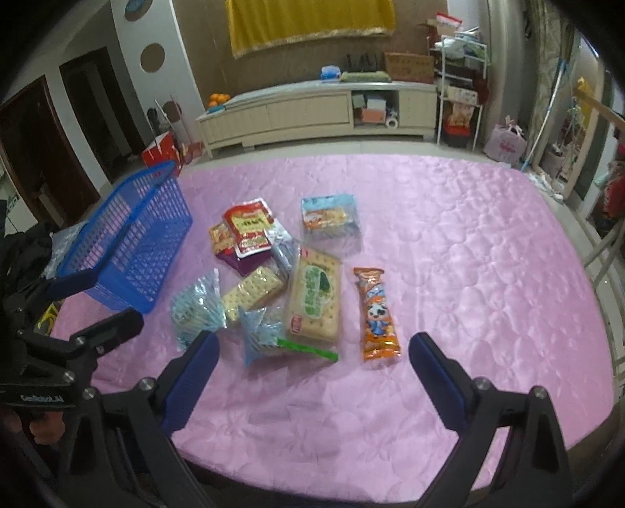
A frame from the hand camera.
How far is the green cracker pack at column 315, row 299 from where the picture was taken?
24.3 centimetres.
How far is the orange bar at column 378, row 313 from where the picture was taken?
23.0 centimetres.
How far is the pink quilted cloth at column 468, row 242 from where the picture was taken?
28.7 centimetres.
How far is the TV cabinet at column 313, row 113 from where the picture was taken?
133.4 centimetres.
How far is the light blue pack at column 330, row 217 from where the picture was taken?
30.7 centimetres.
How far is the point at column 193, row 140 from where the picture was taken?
180.8 centimetres.
